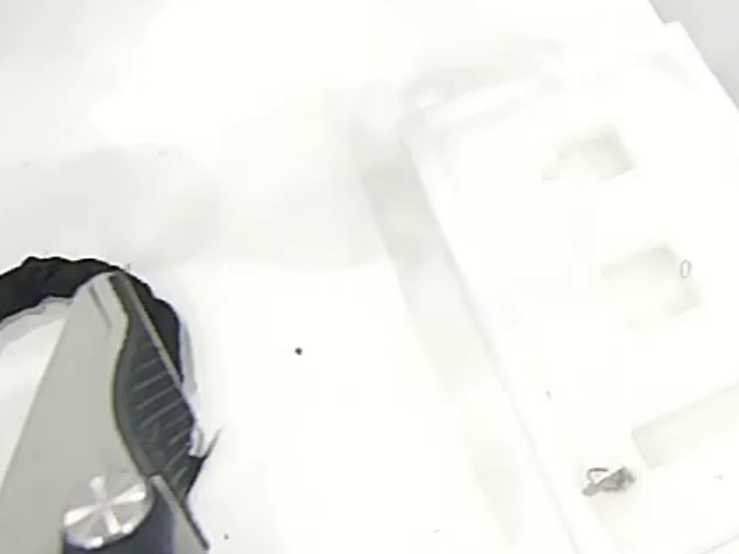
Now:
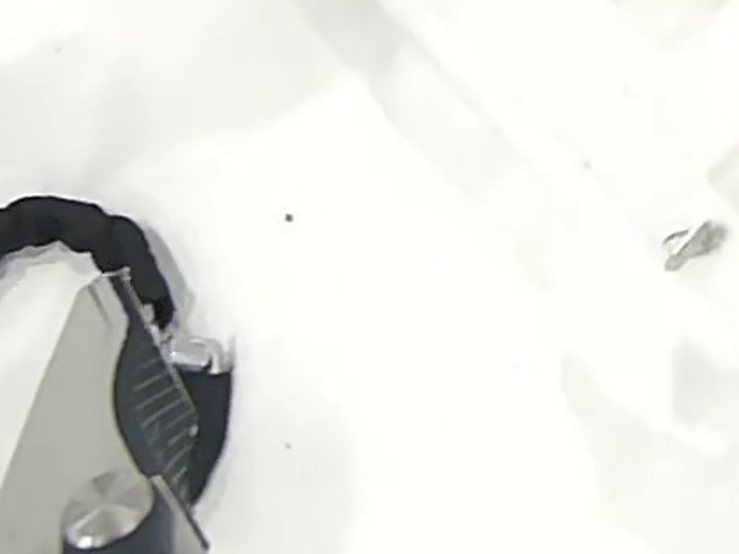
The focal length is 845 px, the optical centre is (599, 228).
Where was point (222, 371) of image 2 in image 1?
[198, 457]
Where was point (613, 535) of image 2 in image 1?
out of view
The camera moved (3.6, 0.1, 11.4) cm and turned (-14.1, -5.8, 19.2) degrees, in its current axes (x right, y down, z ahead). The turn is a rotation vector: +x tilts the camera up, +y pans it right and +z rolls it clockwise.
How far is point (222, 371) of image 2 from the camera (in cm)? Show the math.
Same point in image 1: (198, 457)
Lens distortion: small
With the camera's turn undone = (198, 457) rotated by (14.1, 5.8, -19.2) degrees = (369, 337)
Disparity in x = 369 - 222 = 147 px
Pixels from centre = 369 - 599 = -230 px
Depth = (focal length * move right - pixels from centre * move ahead) / disparity = (845 * 3.6 - (-230) * 11.4) / 147 = (3042 - (-2622)) / 147 = 5664 / 147 = 38.5 cm
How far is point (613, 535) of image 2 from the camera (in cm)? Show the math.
Same point in image 1: out of view, so can't triangulate
Depth ≈ 35.3 cm
